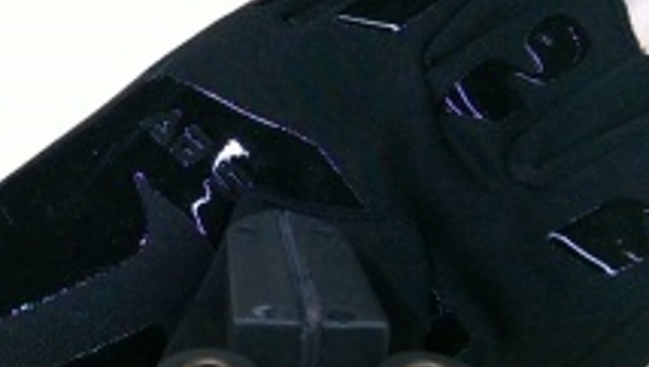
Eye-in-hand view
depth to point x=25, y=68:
13.3 cm
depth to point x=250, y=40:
12.5 cm
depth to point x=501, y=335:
9.8 cm
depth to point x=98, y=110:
11.5 cm
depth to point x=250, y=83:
11.8 cm
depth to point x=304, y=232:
9.4 cm
